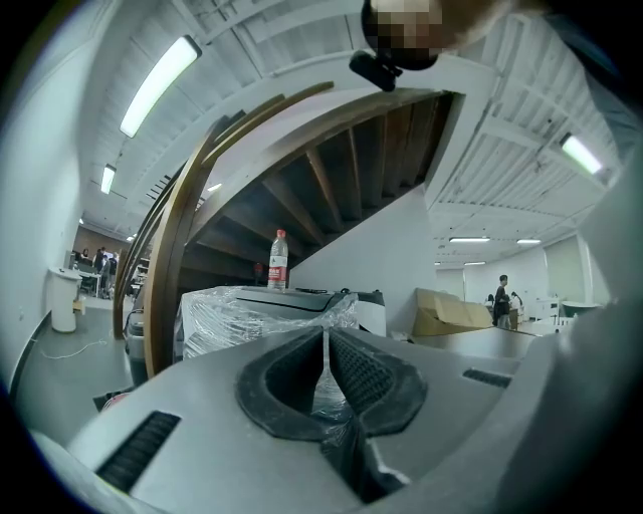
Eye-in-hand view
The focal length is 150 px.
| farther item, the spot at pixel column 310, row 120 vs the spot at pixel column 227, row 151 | The spot at pixel column 227, row 151. |
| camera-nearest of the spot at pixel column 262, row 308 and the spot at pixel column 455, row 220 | The spot at pixel column 262, row 308. |
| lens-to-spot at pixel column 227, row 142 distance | 72.6 cm. |
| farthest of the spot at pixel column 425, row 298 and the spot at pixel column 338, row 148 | The spot at pixel column 425, row 298. |
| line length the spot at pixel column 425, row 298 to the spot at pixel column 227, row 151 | 199.3 cm. |
